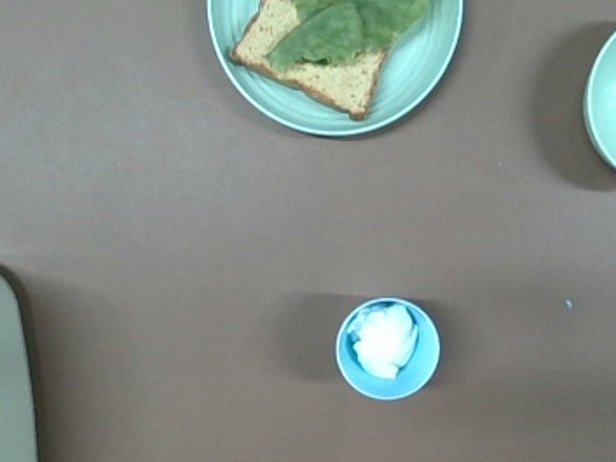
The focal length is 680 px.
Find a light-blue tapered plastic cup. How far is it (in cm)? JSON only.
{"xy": [417, 372], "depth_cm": 52.4}
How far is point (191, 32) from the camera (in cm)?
55.0
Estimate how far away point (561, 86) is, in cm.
55.2
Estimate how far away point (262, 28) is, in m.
0.526
